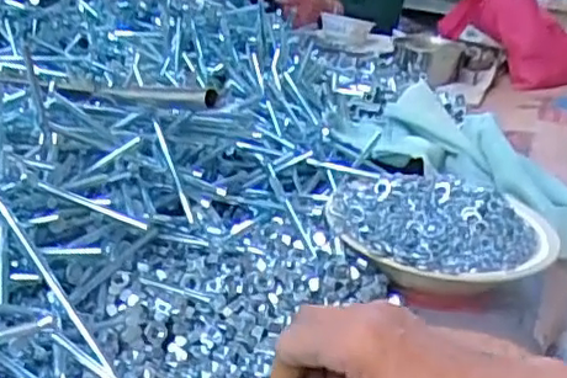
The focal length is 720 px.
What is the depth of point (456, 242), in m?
0.553
